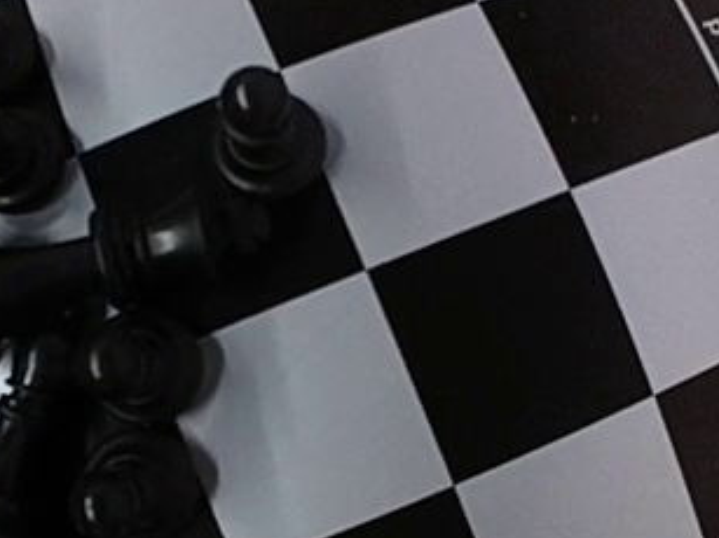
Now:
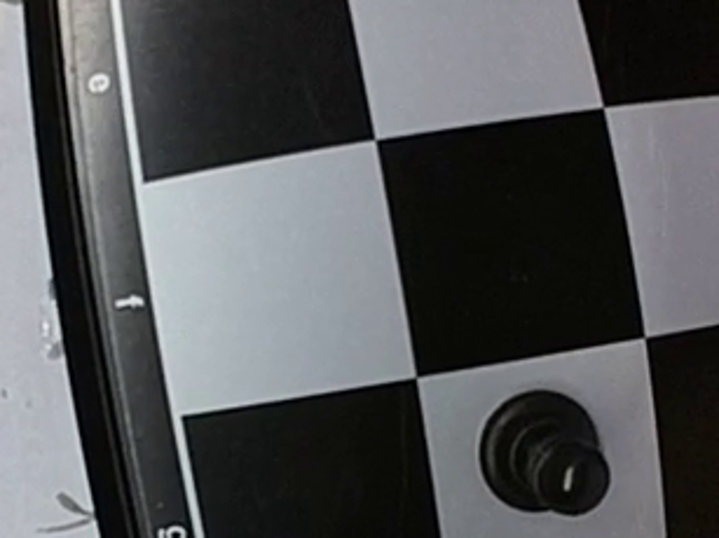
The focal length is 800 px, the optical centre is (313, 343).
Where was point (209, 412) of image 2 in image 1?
out of view
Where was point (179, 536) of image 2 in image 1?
out of view
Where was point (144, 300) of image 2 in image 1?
out of view
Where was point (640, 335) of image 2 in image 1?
out of view
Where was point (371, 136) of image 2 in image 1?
out of view
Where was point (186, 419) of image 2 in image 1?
out of view
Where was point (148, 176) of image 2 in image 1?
out of view
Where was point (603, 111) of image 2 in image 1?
out of view
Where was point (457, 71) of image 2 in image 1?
out of view
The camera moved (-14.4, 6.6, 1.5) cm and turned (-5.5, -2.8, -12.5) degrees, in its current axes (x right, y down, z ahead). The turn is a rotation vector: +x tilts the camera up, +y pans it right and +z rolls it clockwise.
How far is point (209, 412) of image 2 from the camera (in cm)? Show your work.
Same point in image 1: out of view, so can't triangulate
Depth: about 10.5 cm
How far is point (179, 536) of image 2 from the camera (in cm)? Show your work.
Same point in image 1: out of view, so can't triangulate
Depth: about 10.6 cm
